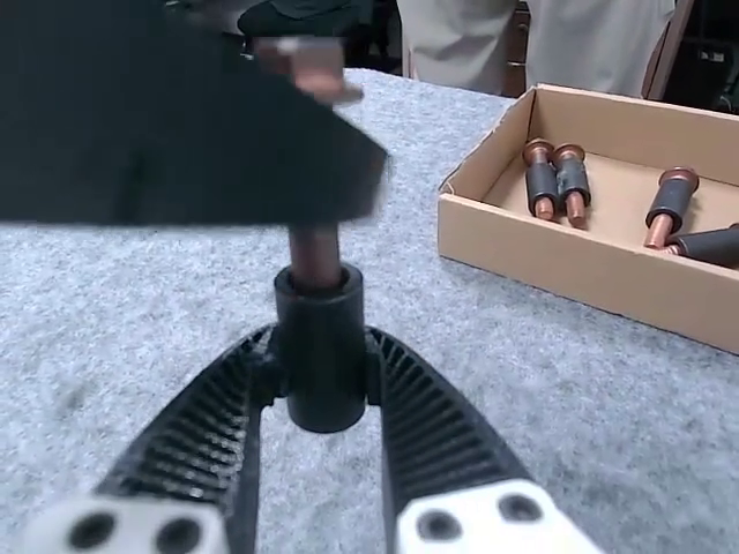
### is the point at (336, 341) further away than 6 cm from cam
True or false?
true

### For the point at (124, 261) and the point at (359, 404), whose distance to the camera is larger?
point at (124, 261)

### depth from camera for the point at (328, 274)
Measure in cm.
11.1

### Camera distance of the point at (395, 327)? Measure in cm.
25.7

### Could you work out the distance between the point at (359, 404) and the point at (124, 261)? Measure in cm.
24.6

